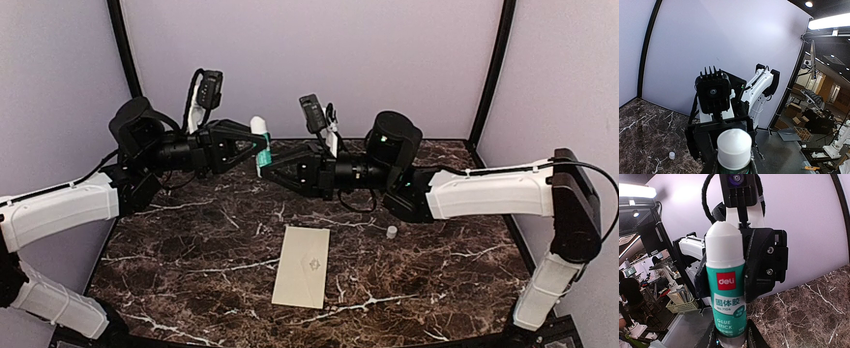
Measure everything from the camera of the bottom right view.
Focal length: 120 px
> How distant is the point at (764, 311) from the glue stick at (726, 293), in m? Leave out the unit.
0.538
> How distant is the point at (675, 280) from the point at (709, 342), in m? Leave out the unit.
1.391
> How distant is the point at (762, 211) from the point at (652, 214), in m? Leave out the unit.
0.715
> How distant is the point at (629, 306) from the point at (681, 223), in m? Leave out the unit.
2.417
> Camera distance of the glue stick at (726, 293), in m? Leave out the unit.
0.066
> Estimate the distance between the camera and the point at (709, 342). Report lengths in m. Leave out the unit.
0.061
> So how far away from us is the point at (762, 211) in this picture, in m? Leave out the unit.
0.146
